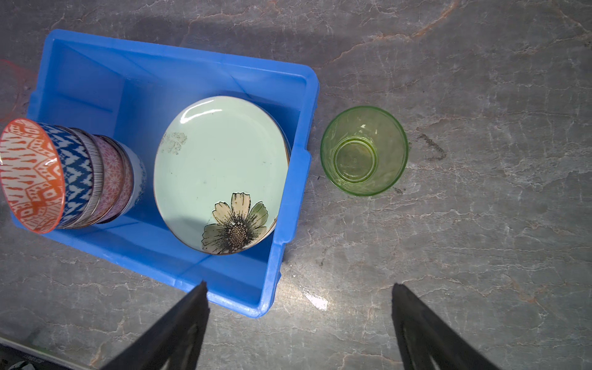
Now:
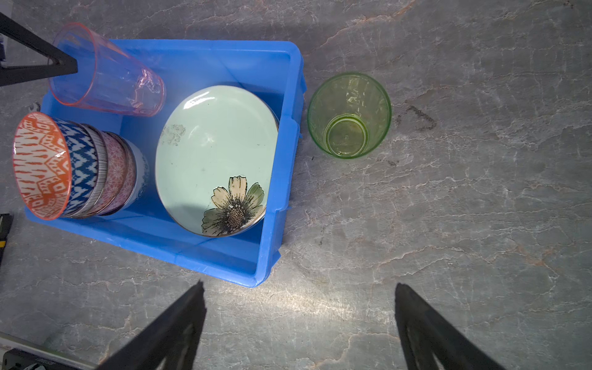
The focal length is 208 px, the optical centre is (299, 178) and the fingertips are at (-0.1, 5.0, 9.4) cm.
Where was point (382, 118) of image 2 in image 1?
[395, 149]
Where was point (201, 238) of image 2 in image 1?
[201, 255]
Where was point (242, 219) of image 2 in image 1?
[245, 238]
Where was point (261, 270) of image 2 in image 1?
[265, 299]
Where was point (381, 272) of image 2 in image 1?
[379, 297]
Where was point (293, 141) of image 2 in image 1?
[305, 172]
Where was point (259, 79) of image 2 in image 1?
[268, 93]
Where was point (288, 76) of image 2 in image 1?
[302, 100]
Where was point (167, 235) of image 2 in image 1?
[166, 250]
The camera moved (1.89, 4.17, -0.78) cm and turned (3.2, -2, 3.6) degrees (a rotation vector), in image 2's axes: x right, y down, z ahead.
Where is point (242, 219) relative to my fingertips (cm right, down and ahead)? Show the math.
Same point in image 1: (245, 238)
Lens distortion: small
Corrected for the turn = (245, 238) rotated by (-3.2, 2, -3.6) degrees = (256, 253)
Parallax in y = 253 - 219 = 34 px
Pixels from centre = 253 - 178 = 75 px
Depth = (focal length · move down - pixels from centre · move ahead) / parallax = (208 · 4.17 - 75 · (-0.78)) / 34 = (867.36 - (-58.5)) / 34 = 925.86 / 34 = 27.2 cm
Right of the camera ≈ -7.4 cm
Down from the camera ≈ 5.0 cm
From the fingertips = (right, down, depth) - fingertips = (-7.4, 5.0, 27.2) - (-0.1, 5.0, 9.4) = (-7.3, 0.0, 17.8) cm
Would closing now pinch that exact spot? no
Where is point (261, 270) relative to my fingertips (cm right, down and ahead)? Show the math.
Same point in image 1: (265, 299)
Lens distortion: small
Corrected for the turn = (265, 299) rotated by (-3.2, 2, -3.6) degrees = (280, 316)
Parallax in y = 316 - 270 = 46 px
Pixels from centre = 316 - 178 = 138 px
Depth = (focal length · move down - pixels from centre · move ahead) / parallax = (208 · 4.17 - 138 · (-0.78)) / 46 = (867.36 - (-107.64)) / 46 = 975 / 46 = 21.2 cm
Right of the camera ≈ -3.9 cm
Down from the camera ≈ 8.8 cm
From the fingertips = (right, down, depth) - fingertips = (-3.9, 8.8, 21.2) - (-0.1, 5.0, 9.4) = (-3.8, 3.8, 11.8) cm
Would closing now pinch that exact spot? no
